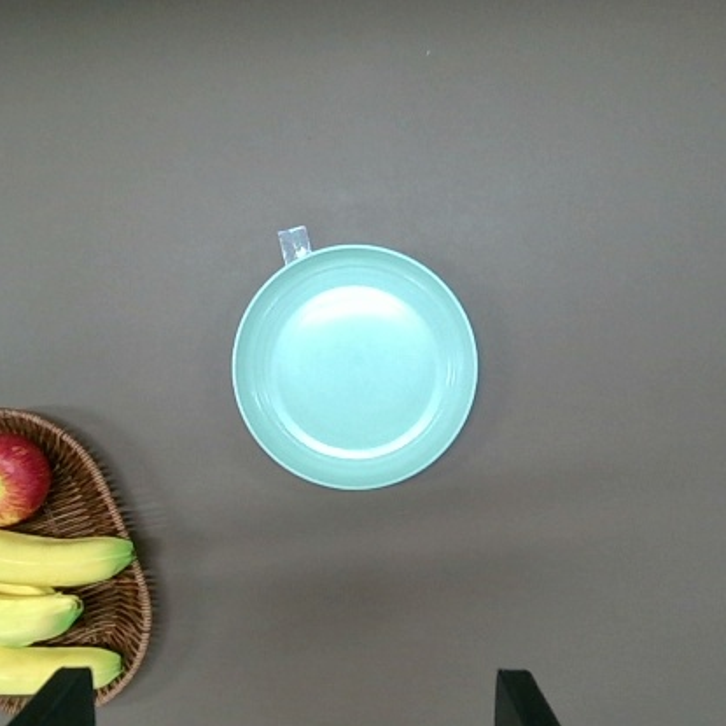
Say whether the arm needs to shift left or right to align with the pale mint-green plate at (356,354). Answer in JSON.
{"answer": "right"}

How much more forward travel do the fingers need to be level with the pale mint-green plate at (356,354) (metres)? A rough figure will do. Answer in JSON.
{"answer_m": 0.41}

